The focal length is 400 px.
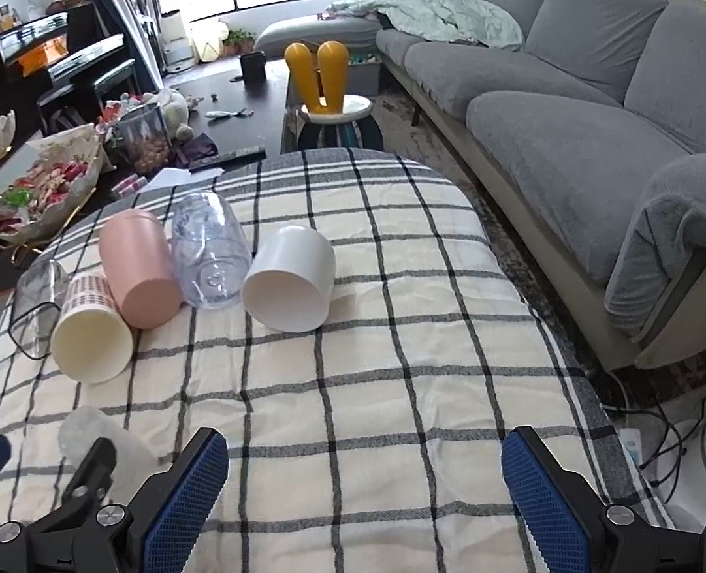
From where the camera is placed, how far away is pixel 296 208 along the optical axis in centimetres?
44.3

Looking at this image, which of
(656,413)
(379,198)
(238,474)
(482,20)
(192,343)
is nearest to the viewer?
(238,474)

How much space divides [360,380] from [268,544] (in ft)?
0.430

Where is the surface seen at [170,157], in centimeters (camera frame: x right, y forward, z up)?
(-39.7, 78.8, 28.9)

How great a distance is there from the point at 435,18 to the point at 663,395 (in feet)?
6.261

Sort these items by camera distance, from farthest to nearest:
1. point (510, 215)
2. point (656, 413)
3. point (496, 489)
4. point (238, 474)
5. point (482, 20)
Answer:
point (482, 20) > point (510, 215) > point (656, 413) > point (238, 474) > point (496, 489)

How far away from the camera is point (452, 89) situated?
1.103m

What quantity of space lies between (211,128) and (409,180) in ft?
2.250

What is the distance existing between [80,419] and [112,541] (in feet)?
0.610

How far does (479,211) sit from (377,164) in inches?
33.10

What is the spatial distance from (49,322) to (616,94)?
1.646 metres

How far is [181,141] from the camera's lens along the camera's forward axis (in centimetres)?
84.7

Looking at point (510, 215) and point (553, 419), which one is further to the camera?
point (510, 215)

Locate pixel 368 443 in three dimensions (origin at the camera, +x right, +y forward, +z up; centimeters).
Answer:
(1.0, 24.7, -10.1)

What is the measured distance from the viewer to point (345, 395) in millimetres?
274

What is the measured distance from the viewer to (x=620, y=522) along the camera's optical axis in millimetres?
62

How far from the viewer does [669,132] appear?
2.731ft

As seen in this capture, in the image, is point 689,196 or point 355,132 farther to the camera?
point 355,132

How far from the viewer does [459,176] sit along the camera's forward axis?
4.667 ft

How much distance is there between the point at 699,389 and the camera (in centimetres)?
68.7

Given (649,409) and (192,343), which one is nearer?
(192,343)

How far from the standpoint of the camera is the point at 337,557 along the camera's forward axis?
0.193m

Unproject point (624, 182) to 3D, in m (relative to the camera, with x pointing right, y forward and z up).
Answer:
(0.498, 0.608, 0.207)
